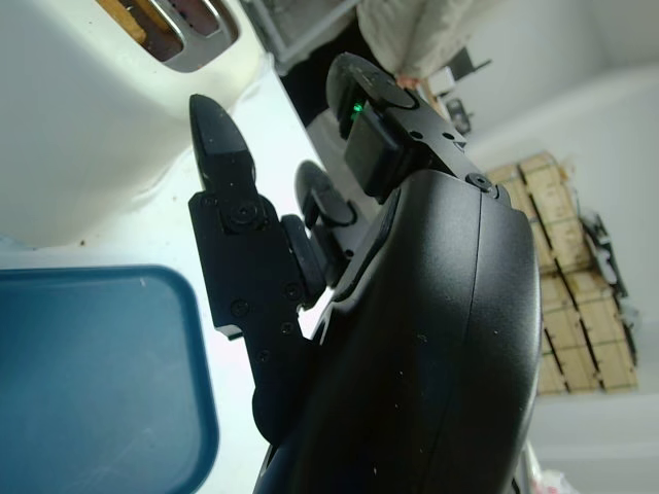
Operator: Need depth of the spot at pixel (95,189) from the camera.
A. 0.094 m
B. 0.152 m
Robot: B
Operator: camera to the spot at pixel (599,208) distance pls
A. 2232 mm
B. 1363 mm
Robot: A
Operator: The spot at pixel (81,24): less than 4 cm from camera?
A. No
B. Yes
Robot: A
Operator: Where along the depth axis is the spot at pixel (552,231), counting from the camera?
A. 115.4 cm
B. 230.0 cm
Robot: B
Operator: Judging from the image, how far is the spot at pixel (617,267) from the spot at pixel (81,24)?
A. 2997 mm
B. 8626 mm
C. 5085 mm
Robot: A
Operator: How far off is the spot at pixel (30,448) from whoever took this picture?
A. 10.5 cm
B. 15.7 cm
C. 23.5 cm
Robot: B
